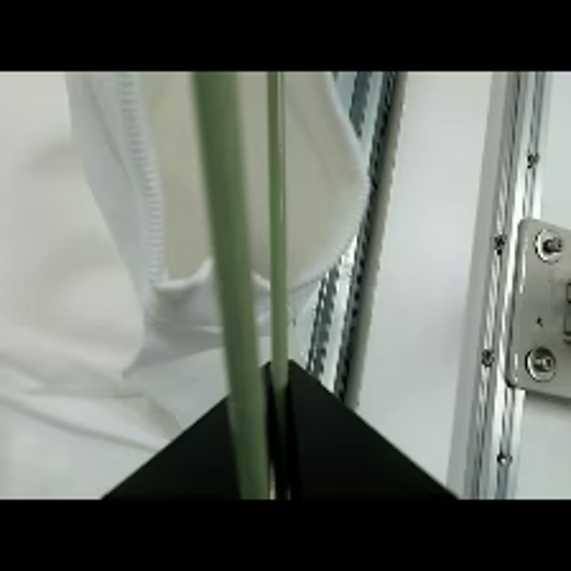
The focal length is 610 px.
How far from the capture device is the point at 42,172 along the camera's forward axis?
0.28 m

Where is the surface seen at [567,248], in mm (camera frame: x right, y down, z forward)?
(174, -27, 354)

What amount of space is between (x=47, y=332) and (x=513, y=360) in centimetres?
24.0

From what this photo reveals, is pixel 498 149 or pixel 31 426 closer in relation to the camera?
pixel 31 426

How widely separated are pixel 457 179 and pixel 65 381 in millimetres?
248

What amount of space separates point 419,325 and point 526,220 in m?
0.09

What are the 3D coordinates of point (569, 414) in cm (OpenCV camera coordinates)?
(17.6, 6.9, 35.6)

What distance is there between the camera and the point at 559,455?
34.9 centimetres

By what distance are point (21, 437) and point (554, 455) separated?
0.28 m

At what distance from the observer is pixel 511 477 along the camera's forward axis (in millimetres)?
326

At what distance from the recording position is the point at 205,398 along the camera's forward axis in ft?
0.94

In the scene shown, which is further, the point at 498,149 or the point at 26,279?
the point at 498,149

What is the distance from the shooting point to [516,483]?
32.7 cm

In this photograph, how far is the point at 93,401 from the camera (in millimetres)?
266

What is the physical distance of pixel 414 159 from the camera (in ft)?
1.17

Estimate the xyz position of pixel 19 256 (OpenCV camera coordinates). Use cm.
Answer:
(-10.9, -1.7, 26.9)

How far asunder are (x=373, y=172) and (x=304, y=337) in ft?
0.34

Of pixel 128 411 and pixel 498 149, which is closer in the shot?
pixel 128 411

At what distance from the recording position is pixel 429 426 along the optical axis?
332mm

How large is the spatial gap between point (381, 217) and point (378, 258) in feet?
0.08

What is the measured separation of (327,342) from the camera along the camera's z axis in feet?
1.06
